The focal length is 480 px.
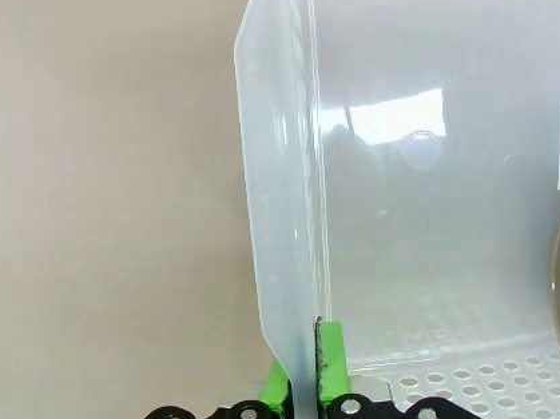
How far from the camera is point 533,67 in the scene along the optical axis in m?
0.191

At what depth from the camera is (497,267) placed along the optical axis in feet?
0.729

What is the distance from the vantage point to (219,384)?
0.267 metres

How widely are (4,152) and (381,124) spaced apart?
208 millimetres

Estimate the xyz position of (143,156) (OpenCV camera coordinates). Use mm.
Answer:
(-68, -26, 235)

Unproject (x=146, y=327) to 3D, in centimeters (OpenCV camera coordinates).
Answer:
(-7.6, 6.7, 26.4)

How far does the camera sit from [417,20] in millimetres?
194

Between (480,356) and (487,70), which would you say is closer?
(487,70)

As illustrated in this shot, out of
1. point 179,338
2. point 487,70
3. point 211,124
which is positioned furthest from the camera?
point 179,338

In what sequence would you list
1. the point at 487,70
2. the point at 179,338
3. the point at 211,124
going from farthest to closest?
the point at 179,338 > the point at 211,124 > the point at 487,70

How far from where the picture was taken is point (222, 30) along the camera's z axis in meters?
0.212

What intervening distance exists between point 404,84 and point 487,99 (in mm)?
39

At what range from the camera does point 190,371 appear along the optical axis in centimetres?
26.7

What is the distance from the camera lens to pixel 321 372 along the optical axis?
11.6 cm

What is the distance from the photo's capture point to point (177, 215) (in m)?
0.241

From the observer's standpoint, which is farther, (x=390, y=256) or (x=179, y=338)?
(x=179, y=338)

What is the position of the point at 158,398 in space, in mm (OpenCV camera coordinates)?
(-75, 117, 278)

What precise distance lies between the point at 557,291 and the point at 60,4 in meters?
0.286

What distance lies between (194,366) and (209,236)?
81mm

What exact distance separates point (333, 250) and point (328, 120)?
0.060 m

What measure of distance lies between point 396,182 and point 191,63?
0.110 metres

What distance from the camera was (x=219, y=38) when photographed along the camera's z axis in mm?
213

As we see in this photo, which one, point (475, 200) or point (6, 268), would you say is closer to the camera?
point (475, 200)
